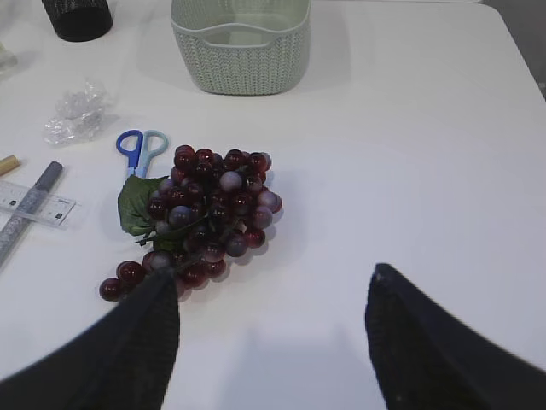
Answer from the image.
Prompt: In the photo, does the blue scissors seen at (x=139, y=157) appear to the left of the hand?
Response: yes

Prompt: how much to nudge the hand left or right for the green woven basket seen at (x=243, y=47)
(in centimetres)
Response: left 2.1 cm

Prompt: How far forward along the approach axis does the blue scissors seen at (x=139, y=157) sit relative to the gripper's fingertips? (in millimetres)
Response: 325 mm

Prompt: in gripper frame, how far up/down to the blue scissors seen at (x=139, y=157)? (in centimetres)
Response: down 8.1 cm

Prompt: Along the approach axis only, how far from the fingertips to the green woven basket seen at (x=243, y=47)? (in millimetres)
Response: 367 mm

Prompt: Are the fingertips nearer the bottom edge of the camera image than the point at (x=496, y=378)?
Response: no

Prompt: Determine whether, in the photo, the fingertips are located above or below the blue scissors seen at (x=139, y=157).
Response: below

